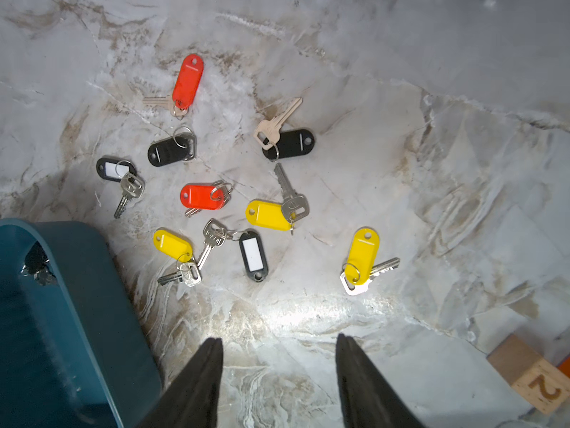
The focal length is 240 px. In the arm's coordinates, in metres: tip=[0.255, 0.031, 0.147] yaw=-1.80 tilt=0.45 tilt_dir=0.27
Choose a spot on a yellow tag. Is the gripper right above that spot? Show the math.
Yellow tag: pixel (262, 213)
Spot straight below the gripper: (314, 260)
Error right in the picture ≈ -0.050 m
Error up in the picture ≈ 0.041 m
Picture right, in the arm's axes = (cos(yaw), sin(yaw)) = (cos(-1.80), sin(-1.80)) = (-0.227, -0.974)
Picture up, in the arm's axes = (-sin(yaw), cos(yaw)) = (0.974, -0.227)
Move = error right × picture right + error up × picture up = -0.050 × (-0.227, -0.974) + 0.041 × (0.974, -0.227) = (0.051, 0.039) m
New position = tip + move = (0.255, 0.031) + (0.051, 0.039) = (0.306, 0.070) m
Distance to move = √(0.051² + 0.039²) = 0.064 m
Lined up (within 0.02 m)? 0.064 ≥ 0.02, so no
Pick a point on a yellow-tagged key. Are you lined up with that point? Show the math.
Yellow-tagged key: pixel (170, 244)
Spot straight below the gripper: (314, 260)
Error right in the picture ≈ -0.151 m
Error up in the picture ≈ 0.007 m
Picture right, in the arm's axes = (cos(yaw), sin(yaw)) = (cos(-1.80), sin(-1.80)) = (-0.227, -0.974)
Picture up, in the arm's axes = (-sin(yaw), cos(yaw)) = (0.974, -0.227)
Move = error right × picture right + error up × picture up = -0.151 × (-0.227, -0.974) + 0.007 × (0.974, -0.227) = (0.041, 0.145) m
New position = tip + move = (0.255, 0.031) + (0.041, 0.145) = (0.296, 0.176) m
Distance to move = √(0.041² + 0.145²) = 0.151 m
Lined up (within 0.02 m)? 0.151 ≥ 0.02, so no
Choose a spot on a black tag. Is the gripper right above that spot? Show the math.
Black tag: pixel (296, 143)
Spot straight below the gripper: (314, 260)
Error right in the picture ≈ -0.017 m
Error up in the picture ≈ 0.100 m
Picture right, in the arm's axes = (cos(yaw), sin(yaw)) = (cos(-1.80), sin(-1.80)) = (-0.227, -0.974)
Picture up, in the arm's axes = (-sin(yaw), cos(yaw)) = (0.974, -0.227)
Move = error right × picture right + error up × picture up = -0.017 × (-0.227, -0.974) + 0.100 × (0.974, -0.227) = (0.101, -0.006) m
New position = tip + move = (0.255, 0.031) + (0.101, -0.006) = (0.356, 0.025) m
Distance to move = √(0.101² + (-0.006)²) = 0.101 m
Lined up (within 0.02 m)? 0.101 ≥ 0.02, so no
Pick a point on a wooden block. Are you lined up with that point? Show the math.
Wooden block: pixel (535, 379)
Spot straight below the gripper: (314, 260)
Error right in the picture ≈ 0.162 m
Error up in the picture ≈ -0.065 m
Picture right, in the arm's axes = (cos(yaw), sin(yaw)) = (cos(-1.80), sin(-1.80)) = (-0.227, -0.974)
Picture up, in the arm's axes = (-sin(yaw), cos(yaw)) = (0.974, -0.227)
Move = error right × picture right + error up × picture up = 0.162 × (-0.227, -0.974) + (-0.065) × (0.974, -0.227) = (-0.100, -0.143) m
New position = tip + move = (0.255, 0.031) + (-0.100, -0.143) = (0.155, -0.112) m
Distance to move = √((-0.100)² + (-0.143)²) = 0.174 m
Lined up (within 0.02 m)? 0.174 ≥ 0.02, so no
